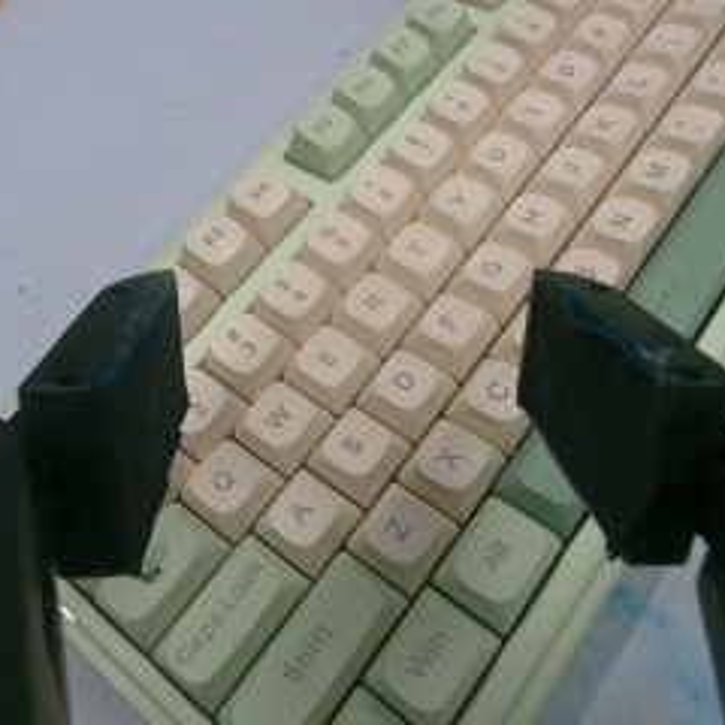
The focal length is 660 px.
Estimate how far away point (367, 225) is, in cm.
17.5
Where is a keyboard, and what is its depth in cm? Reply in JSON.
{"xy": [620, 143], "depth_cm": 17.3}
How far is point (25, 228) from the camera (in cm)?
25.1
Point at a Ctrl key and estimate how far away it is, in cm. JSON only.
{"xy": [303, 672], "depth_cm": 12.5}
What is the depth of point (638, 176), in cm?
16.7
